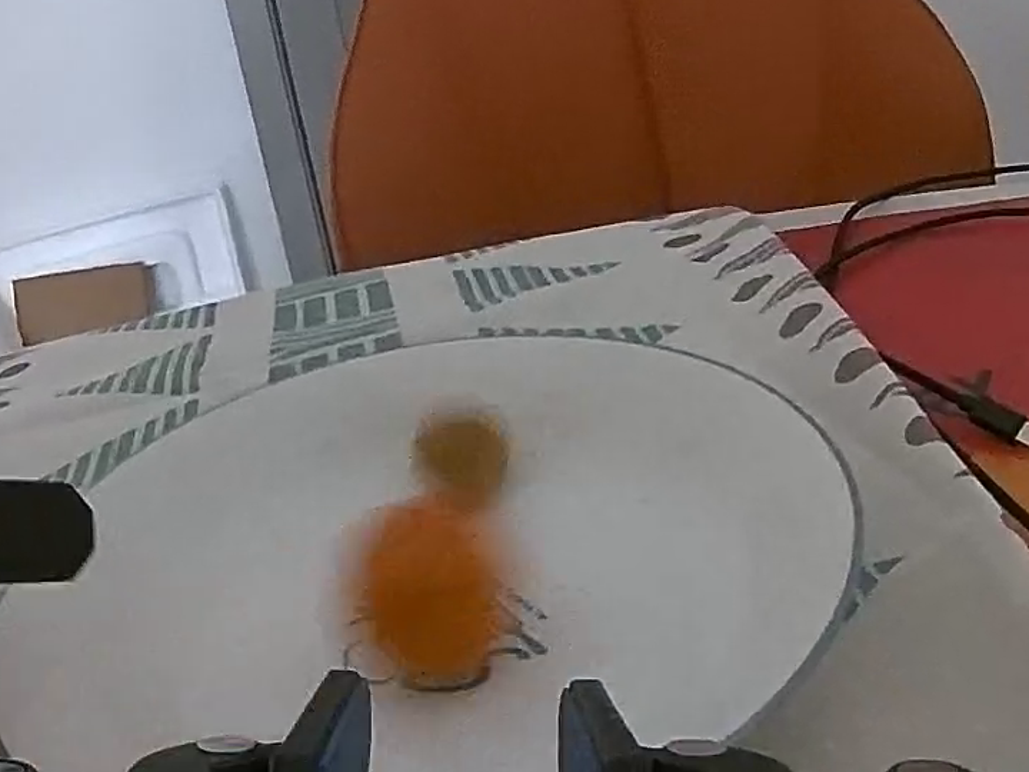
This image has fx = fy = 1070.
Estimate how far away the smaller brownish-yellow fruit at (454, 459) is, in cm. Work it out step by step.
Real span ≈ 2.8 cm
Endpoints: (413, 459), (508, 459)
Span in pixels = 508 - 413 = 95 px
Depth = focal length * real span / span in pixels = 1070 * 2.8 / 95 = 31.5 cm
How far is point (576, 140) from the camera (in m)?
0.742
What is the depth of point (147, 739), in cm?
23.2
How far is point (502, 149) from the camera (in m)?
0.724
